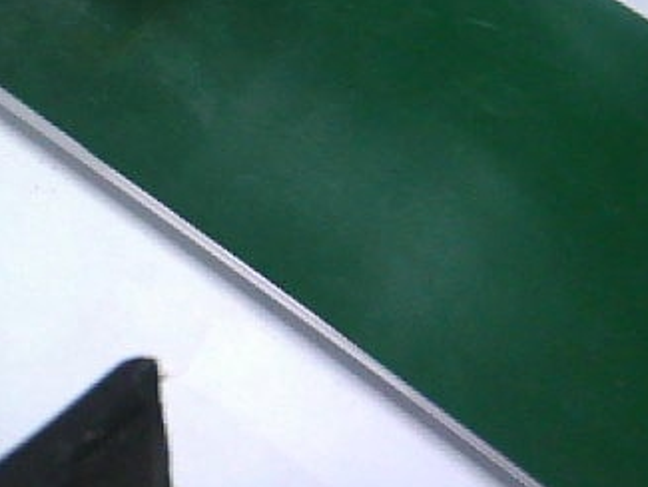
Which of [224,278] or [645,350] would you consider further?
[224,278]

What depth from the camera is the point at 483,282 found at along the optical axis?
0.297 m

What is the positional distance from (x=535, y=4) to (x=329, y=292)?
0.118 meters

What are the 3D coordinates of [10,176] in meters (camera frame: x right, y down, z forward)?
(-0.117, -0.026, 0.386)

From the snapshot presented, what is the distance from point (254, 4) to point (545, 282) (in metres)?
0.131

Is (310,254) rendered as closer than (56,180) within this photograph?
Yes

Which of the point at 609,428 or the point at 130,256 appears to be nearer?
the point at 609,428

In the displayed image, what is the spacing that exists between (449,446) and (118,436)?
0.266 meters

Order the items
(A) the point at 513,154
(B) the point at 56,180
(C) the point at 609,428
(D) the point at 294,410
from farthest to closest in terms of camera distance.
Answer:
(B) the point at 56,180
(D) the point at 294,410
(A) the point at 513,154
(C) the point at 609,428

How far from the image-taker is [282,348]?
1.198 feet

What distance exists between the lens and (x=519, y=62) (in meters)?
0.314

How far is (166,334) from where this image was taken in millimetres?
369

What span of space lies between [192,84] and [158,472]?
0.217 m

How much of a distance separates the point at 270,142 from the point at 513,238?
0.082m

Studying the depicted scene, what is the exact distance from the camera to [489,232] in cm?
30.0

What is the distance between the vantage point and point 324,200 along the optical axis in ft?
0.998

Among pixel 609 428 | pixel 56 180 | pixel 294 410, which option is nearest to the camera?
pixel 609 428

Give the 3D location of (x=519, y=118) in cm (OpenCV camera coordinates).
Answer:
(6.3, -4.0, 30.9)

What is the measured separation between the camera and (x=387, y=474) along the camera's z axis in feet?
1.158

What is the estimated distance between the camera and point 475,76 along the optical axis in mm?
313

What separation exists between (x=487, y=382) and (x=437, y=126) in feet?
0.266

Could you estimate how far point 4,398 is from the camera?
0.365 m

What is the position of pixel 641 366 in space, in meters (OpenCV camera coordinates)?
(0.095, 0.037, 0.290)
